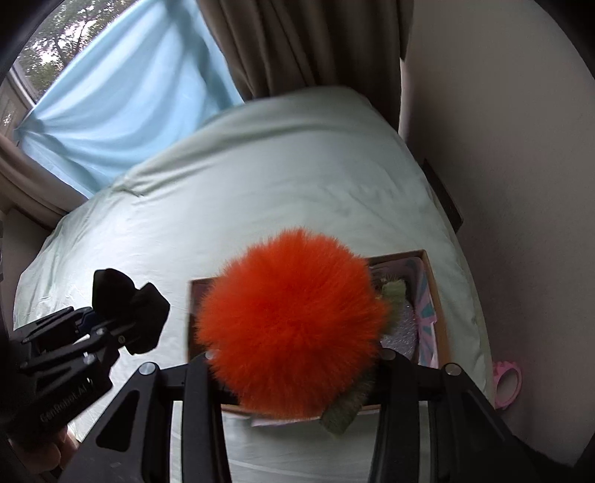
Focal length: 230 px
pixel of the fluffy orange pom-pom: (293, 319)
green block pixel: Not in view.
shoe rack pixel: No shoe rack in this image.
